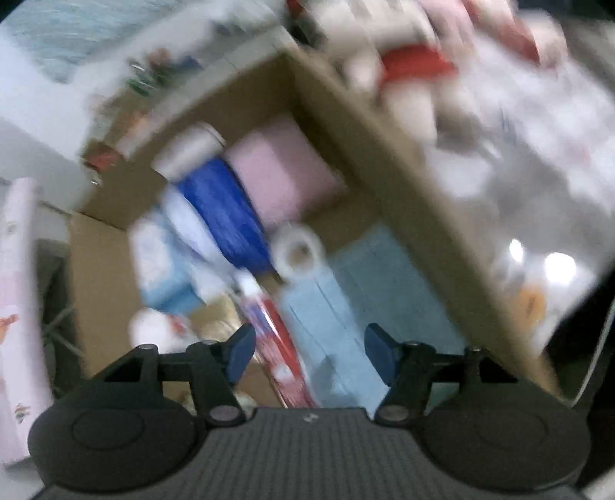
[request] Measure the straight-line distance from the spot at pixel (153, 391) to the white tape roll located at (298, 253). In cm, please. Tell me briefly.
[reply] About 21.9 cm, straight-line.
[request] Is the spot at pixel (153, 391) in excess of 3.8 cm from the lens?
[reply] yep
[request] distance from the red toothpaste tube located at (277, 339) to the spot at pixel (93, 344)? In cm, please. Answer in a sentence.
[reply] My estimate is 18.2 cm.
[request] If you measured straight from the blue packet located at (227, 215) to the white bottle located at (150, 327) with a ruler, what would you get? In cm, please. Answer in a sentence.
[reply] That's roughly 13.4 cm.
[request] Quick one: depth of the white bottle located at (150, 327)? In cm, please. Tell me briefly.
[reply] Roughly 24.5 cm.
